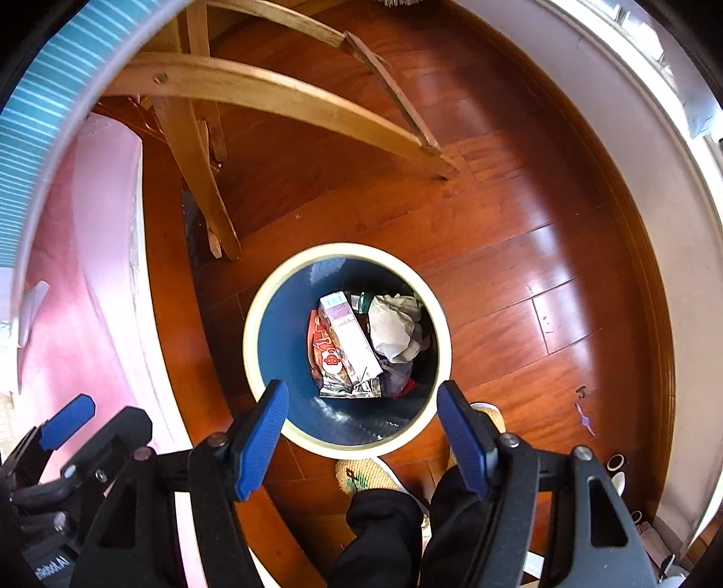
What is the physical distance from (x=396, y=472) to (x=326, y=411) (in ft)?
0.912

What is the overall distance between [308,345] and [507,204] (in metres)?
0.466

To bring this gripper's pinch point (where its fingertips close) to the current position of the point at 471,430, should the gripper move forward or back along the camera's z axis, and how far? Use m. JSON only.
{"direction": "back", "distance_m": 0.049}

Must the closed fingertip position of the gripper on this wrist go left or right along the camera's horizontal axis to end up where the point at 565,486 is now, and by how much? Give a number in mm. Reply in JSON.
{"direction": "right", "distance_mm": 64}

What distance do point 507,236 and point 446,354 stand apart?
0.342 meters

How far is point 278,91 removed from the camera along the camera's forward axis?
18.6 centimetres

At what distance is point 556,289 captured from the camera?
0.450 meters

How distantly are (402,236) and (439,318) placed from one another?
29.9 cm

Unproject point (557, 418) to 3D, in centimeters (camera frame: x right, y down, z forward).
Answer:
(41.1, 22.5, 44.4)

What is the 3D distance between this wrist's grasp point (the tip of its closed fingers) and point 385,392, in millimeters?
321

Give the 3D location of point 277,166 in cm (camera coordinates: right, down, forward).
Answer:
(-21.0, -35.9, 59.5)

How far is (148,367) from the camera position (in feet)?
0.993

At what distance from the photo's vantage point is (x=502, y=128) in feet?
1.530

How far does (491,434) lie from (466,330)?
44.6cm

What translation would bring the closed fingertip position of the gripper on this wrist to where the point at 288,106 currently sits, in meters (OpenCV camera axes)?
(-0.075, -0.240, 0.083)

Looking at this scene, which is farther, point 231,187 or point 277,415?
point 231,187

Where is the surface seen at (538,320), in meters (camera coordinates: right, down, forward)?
(0.343, 0.018, 0.461)

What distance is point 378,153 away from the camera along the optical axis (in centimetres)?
53.5

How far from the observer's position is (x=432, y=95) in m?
0.504

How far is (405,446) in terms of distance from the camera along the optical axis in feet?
1.723

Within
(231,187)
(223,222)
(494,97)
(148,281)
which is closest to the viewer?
(148,281)

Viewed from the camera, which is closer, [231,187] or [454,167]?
[454,167]

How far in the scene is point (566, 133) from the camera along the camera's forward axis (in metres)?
0.420

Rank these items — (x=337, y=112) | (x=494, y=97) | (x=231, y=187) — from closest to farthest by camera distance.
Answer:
(x=337, y=112) → (x=494, y=97) → (x=231, y=187)

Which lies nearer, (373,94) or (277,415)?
(277,415)

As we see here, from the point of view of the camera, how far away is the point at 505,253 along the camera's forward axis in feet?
1.561

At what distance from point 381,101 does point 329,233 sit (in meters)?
0.372
